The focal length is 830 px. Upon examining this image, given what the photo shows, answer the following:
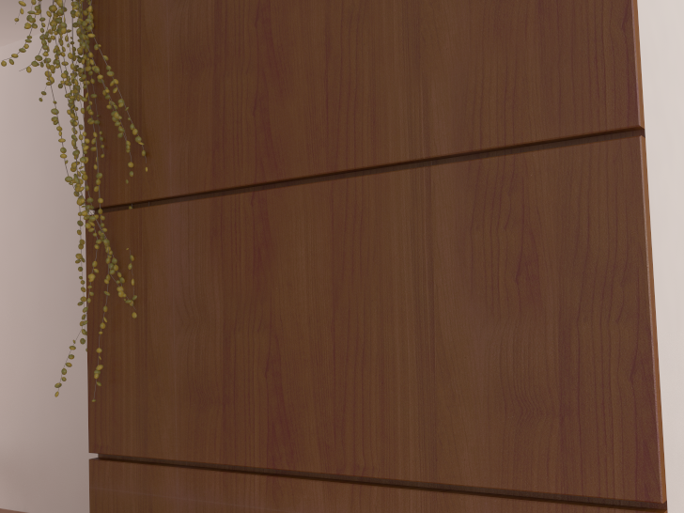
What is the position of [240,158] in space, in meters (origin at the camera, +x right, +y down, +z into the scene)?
(-0.15, -0.14, 1.20)

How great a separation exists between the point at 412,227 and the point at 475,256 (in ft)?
0.31

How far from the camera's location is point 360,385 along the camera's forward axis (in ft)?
3.53

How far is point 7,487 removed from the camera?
4.24 m

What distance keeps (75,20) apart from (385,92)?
11.2ft

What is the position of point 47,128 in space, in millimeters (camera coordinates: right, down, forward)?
(-1471, -641, 4180)

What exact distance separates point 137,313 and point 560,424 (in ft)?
2.26

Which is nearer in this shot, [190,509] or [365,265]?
[365,265]

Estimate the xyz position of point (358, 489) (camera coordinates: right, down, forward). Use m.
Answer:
(0.02, 0.30, 1.07)

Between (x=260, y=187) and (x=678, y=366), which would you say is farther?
(x=260, y=187)

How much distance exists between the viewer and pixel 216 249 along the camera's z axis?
1.22m

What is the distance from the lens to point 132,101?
1335 millimetres

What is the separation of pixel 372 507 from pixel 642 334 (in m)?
0.41

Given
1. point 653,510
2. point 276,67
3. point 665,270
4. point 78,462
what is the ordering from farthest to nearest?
point 78,462
point 276,67
point 665,270
point 653,510

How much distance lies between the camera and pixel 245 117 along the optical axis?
3.95ft

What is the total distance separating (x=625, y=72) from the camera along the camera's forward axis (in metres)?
0.91

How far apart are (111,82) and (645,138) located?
80cm

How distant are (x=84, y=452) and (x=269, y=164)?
3.15 metres

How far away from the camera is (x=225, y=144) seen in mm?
1223

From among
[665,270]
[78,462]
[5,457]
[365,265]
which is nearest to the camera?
[665,270]

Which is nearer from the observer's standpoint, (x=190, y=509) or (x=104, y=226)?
(x=190, y=509)

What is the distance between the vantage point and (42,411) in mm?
4111

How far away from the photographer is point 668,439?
91cm
